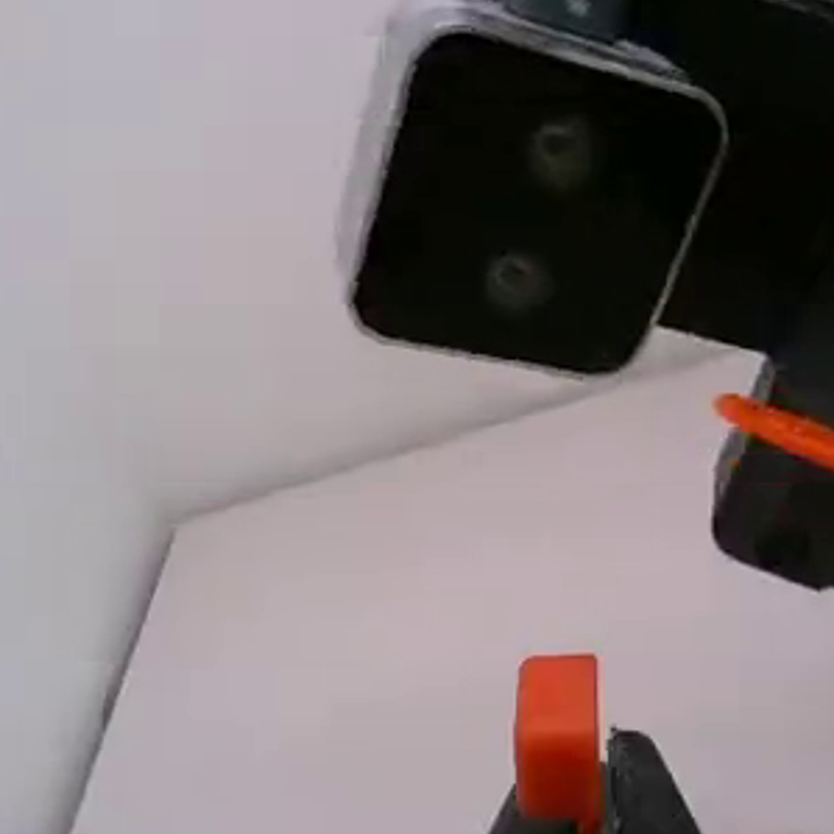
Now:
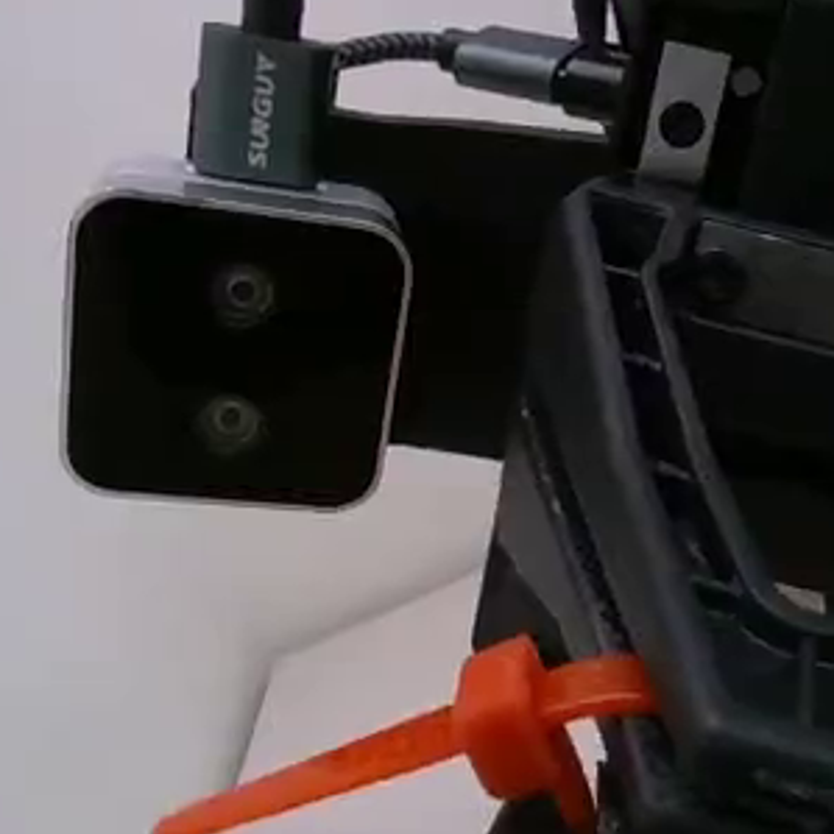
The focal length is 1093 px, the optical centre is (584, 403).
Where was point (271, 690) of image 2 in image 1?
[174, 554]
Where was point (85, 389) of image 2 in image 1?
moved
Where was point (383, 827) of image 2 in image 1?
[297, 693]
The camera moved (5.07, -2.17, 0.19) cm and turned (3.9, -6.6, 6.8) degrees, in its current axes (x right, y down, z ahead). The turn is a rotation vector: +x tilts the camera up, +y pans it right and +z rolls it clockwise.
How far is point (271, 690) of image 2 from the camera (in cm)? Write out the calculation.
Same point in image 1: (174, 554)
Lens distortion: small
Corrected for the turn = (174, 554) rotated by (-3.9, 6.6, -6.8) degrees = (332, 663)
Parallax in x = 332 − 271 = 61 px
Pixels from centre = 332 − 584 = -252 px
Depth = (focal length × move right − pixels from centre × move ahead) ÷ parallax = (1093 × 5.07 − (-252) × 0.19) ÷ 61 = (5541.51 − (-47.88)) ÷ 61 = 5589.39 ÷ 61 = 91.6 cm
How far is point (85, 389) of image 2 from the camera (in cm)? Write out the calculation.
Same point in image 1: it moved, so can't triangulate
Depth by eye ≈ 14.0 cm
